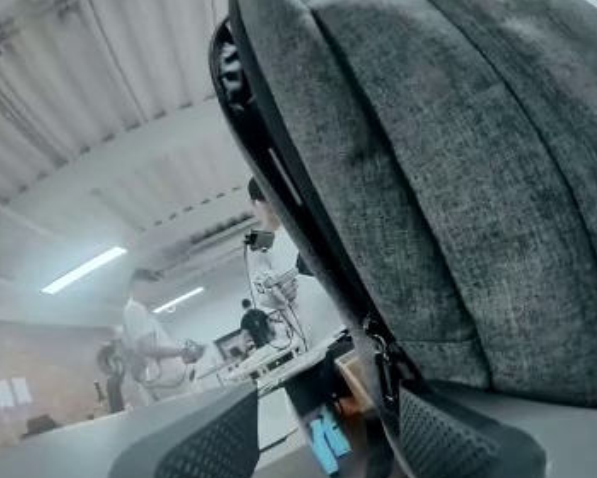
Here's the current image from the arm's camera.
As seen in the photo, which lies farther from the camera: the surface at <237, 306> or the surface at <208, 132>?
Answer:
The surface at <237, 306> sits farther back.
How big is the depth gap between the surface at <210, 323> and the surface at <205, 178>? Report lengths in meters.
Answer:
Looks like 1.59 metres.
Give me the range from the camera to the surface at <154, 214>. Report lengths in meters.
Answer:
3.30 metres from the camera.
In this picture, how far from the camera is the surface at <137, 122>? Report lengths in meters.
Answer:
I'd estimate 2.03 metres.
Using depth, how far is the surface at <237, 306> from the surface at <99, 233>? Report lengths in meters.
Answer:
It comes to 2.83 metres.
